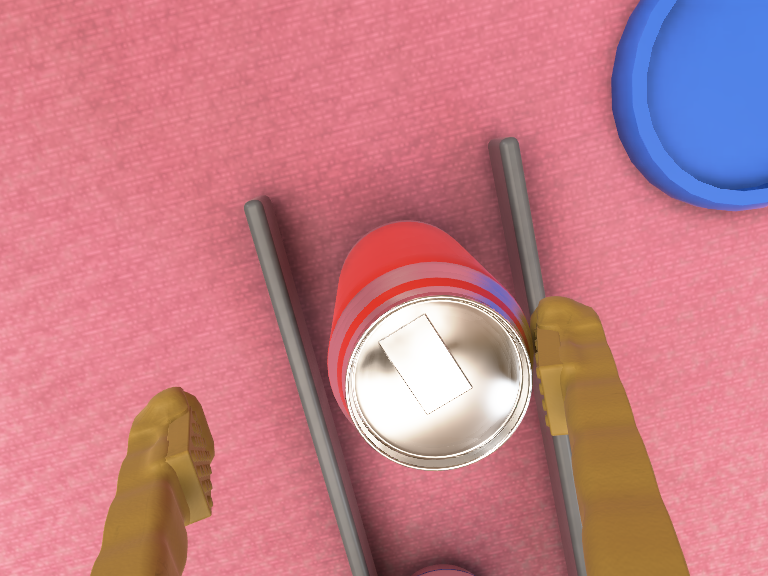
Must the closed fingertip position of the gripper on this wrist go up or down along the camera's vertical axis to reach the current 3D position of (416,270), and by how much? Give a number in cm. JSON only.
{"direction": "up", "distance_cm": 3.2}

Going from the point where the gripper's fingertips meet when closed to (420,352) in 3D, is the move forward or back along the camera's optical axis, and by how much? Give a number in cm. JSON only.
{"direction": "back", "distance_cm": 2.6}

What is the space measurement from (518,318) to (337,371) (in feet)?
0.17

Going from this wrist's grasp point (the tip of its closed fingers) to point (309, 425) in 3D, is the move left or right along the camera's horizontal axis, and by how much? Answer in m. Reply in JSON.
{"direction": "left", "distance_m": 0.028}

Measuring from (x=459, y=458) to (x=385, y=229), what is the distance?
10.2 centimetres

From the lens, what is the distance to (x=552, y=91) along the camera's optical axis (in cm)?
24.5

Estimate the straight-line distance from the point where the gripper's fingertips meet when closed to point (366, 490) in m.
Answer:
0.14

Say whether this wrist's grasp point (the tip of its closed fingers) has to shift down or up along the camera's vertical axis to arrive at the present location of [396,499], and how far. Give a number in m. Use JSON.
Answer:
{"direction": "down", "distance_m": 0.079}

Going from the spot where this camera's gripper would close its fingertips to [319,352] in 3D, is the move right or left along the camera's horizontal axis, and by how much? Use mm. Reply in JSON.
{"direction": "left", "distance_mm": 26}

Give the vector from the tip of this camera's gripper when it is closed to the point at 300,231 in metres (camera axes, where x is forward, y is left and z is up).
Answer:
(0.084, 0.033, 0.052)

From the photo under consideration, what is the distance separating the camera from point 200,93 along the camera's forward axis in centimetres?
24.0

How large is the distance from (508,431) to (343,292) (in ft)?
0.21

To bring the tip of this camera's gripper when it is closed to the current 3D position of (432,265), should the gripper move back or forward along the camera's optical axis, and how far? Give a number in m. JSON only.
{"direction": "back", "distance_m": 0.018}

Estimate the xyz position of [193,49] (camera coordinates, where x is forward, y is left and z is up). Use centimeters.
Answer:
(23.6, 7.8, 9.8)

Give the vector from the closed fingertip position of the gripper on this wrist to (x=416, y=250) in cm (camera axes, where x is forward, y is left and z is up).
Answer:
(0.0, -1.4, 3.8)

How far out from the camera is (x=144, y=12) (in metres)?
0.23

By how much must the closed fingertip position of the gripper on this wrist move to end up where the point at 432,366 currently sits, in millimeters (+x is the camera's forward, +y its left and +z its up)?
(-25, -17, 7)

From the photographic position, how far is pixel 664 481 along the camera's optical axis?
0.29 metres

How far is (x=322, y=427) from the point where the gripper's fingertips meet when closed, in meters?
0.09

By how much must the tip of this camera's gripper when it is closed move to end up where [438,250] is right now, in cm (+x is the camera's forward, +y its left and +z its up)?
(0.1, -2.1, 3.8)
